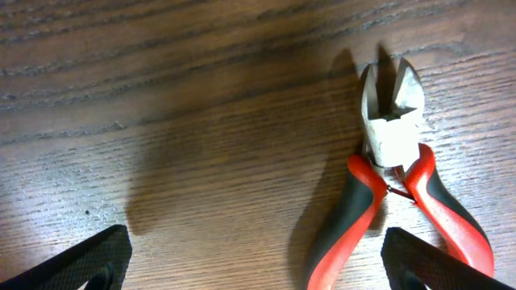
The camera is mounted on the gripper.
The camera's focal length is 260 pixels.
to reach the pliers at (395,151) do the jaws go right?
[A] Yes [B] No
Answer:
A
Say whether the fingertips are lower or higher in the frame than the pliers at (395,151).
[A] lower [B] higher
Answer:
A
